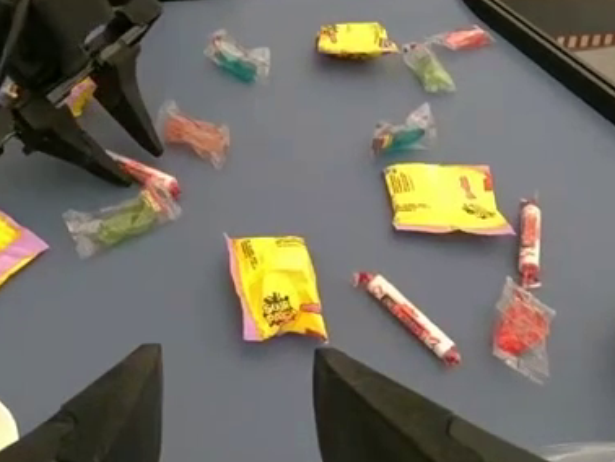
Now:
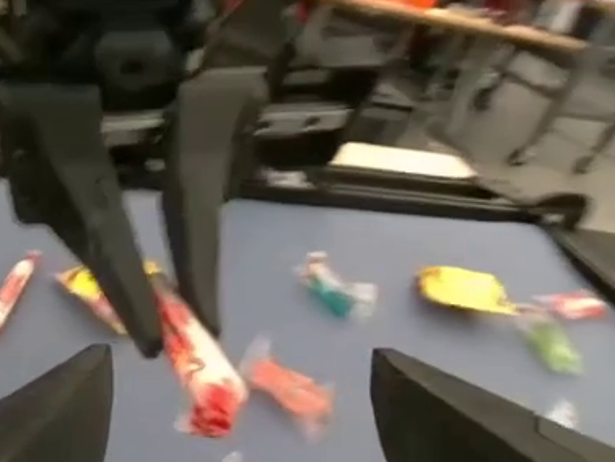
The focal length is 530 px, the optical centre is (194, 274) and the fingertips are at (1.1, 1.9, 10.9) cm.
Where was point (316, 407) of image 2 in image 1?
[219, 144]
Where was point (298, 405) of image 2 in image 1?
[206, 145]
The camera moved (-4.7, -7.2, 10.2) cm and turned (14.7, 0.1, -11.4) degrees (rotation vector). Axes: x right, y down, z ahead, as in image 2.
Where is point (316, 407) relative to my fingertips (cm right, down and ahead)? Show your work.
Same point in image 1: (219, 144)
Lens distortion: small
Without the rotation = (219, 144) rotated by (-14.7, -0.1, 11.4) degrees = (229, 289)
Shift in y = 289 - 407 = -118 px
Pixels from centre = 289 - 274 = 15 px
Depth = (focal length · move down - pixels from centre · move ahead) / shift = (530 · (-7.2) - 15 · 10.2) / (-118) = (-3816 - 153) / (-118) = -3969 / (-118) = 33.6 cm
Right of the camera = (x - centre x) · depth / focal length = (316 - 194) · 33.6 / 530 = 7.7 cm
Down from the camera = (y - centre y) · depth / focal length = (407 - 274) · 33.6 / 530 = 8.4 cm
From the fingertips = (right, down, depth) - fingertips = (7.7, 8.4, 33.6) - (1.1, 1.9, 10.9) = (6.6, 6.5, 22.7) cm
Between the fingers? no
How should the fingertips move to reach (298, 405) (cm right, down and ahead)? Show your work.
Same point in image 1: (206, 145)
Lens distortion: small
Without the rotation = (206, 145) rotated by (-14.7, -0.1, 11.4) degrees = (216, 287)
Shift in y = 287 - 405 = -118 px
Pixels from centre = 287 - 274 = 13 px
Depth = (focal length · move down - pixels from centre · move ahead) / shift = (530 · (-7.2) - 13 · 10.2) / (-118) = (-3816 - 132.6) / (-118) = -3948.6 / (-118) = 33.5 cm
Right of the camera = (x - centre x) · depth / focal length = (298 - 194) · 33.5 / 530 = 6.6 cm
Down from the camera = (y - centre y) · depth / focal length = (405 - 274) · 33.5 / 530 = 8.3 cm
From the fingertips = (right, down, depth) - fingertips = (6.6, 8.3, 33.5) - (1.1, 1.9, 10.9) = (5.5, 6.4, 22.6) cm
Between the fingers? no
